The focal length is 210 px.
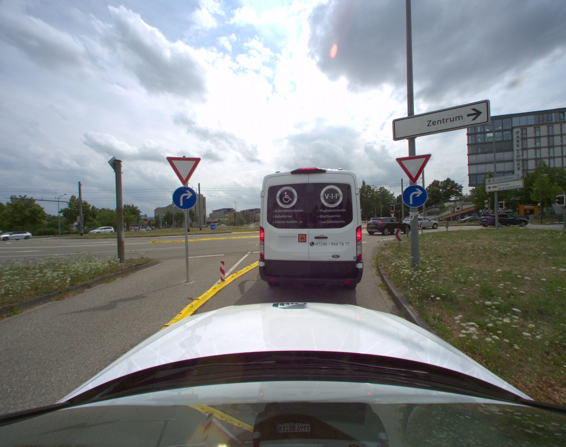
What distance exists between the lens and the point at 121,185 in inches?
300

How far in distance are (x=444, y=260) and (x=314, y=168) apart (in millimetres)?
5324

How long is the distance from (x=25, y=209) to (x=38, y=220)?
9.73 feet

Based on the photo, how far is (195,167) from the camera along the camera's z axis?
5541 millimetres

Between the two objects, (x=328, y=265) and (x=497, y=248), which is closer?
(x=328, y=265)

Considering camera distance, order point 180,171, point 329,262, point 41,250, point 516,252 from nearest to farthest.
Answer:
point 329,262, point 180,171, point 516,252, point 41,250

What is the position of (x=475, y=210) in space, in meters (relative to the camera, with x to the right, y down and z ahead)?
(54.29, -3.18, 60.94)

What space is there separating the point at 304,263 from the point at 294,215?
909 millimetres

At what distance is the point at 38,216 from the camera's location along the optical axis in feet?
155

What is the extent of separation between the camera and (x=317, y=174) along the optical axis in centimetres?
404

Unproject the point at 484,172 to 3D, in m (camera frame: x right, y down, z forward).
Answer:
(56.13, -14.08, 60.21)

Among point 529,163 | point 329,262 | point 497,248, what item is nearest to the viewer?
point 329,262

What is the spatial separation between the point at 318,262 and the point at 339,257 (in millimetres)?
391

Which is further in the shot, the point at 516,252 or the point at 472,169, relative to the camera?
the point at 472,169

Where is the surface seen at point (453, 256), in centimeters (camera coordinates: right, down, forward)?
(557, 112, 708)

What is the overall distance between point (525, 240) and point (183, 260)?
16.4m

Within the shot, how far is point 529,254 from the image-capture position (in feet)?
22.1

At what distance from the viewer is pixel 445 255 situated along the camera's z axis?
7038mm

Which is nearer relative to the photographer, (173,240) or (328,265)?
(328,265)

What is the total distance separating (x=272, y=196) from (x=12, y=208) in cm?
7268

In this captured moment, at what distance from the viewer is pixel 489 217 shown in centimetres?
2463

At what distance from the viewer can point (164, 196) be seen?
5356mm

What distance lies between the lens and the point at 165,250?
39.1ft
